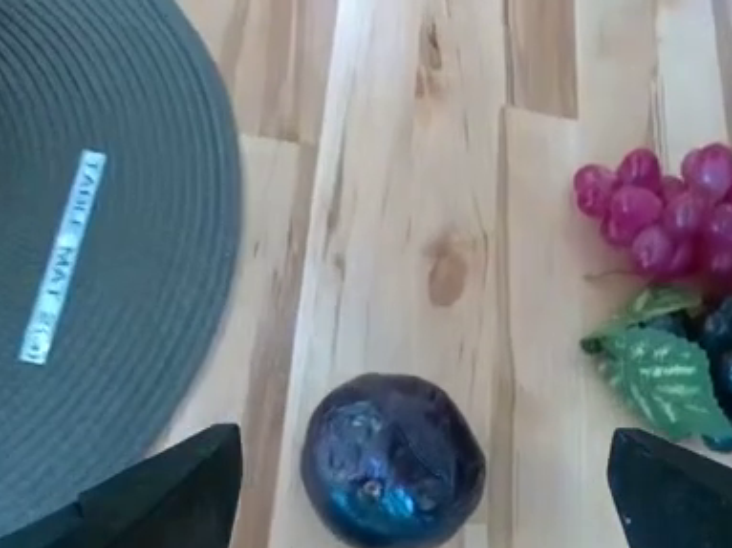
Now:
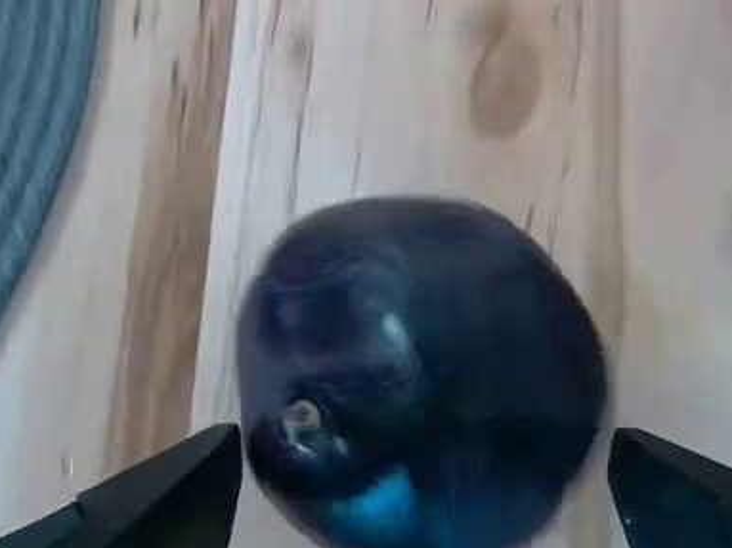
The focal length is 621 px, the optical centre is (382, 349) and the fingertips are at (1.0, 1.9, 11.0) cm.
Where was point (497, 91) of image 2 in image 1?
[443, 282]
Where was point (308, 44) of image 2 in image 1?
[343, 259]
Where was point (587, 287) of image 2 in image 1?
[494, 388]
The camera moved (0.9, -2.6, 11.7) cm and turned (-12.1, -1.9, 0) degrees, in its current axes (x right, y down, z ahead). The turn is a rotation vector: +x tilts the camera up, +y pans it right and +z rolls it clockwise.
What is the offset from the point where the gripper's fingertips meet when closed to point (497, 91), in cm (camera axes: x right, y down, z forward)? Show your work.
Same point in image 1: (443, 282)
Lens distortion: small
Without the rotation = (443, 282) rotated by (12.1, 1.9, 0) degrees = (467, 144)
Shift in y = 144 - 91 = 53 px
Pixels from centre = 144 - 349 = -205 px
Depth = (focal length * move down - pixels from centre * move ahead) / shift = (621 * (-2.6) - (-205) * 11.7) / 53 = (-1614.6 - (-2398.5)) / 53 = 783.9 / 53 = 14.8 cm
Right of the camera = (x - centre x) * depth / focal length = (497 - 382) * 14.8 / 621 = 2.7 cm
Down from the camera = (y - centre y) * depth / focal length = (91 - 349) * 14.8 / 621 = -6.1 cm
From the fingertips = (right, down, depth) - fingertips = (2.7, -6.1, 14.8) - (1.0, 1.9, 11.0) = (1.7, -8.0, 3.8) cm
Between the fingers? no
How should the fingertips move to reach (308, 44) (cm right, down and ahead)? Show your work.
Same point in image 1: (343, 259)
Lens distortion: small
Without the rotation = (343, 259) rotated by (12.1, 1.9, 0) degrees = (362, 119)
Shift in y = 119 - 44 = 75 px
Pixels from centre = 119 - 349 = -230 px
Depth = (focal length * move down - pixels from centre * move ahead) / shift = (621 * (-2.6) - (-230) * 11.7) / 75 = (-1614.6 - (-2691)) / 75 = 1076.4 / 75 = 14.4 cm
Right of the camera = (x - centre x) * depth / focal length = (308 - 382) * 14.4 / 621 = -1.7 cm
Down from the camera = (y - centre y) * depth / focal length = (44 - 349) * 14.4 / 621 = -7.1 cm
From the fingertips = (right, down, depth) - fingertips = (-1.7, -7.1, 14.4) - (1.0, 1.9, 11.0) = (-2.7, -9.0, 3.4) cm
Between the fingers? no
